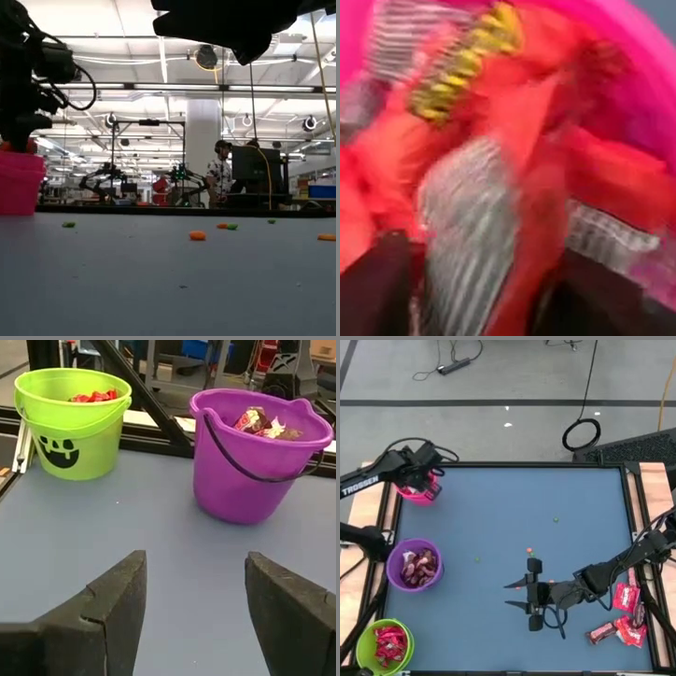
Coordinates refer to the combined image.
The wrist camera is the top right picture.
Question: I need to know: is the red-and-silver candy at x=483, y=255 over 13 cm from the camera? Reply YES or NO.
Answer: NO

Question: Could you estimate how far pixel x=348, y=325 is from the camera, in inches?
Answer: 2.5 in

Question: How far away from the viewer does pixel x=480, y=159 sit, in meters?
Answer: 0.088 m

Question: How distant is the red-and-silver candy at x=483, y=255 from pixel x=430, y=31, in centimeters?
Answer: 5.6 cm

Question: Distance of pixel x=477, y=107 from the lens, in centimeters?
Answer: 10.5 cm

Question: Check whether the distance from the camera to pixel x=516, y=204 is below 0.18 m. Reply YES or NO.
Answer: YES

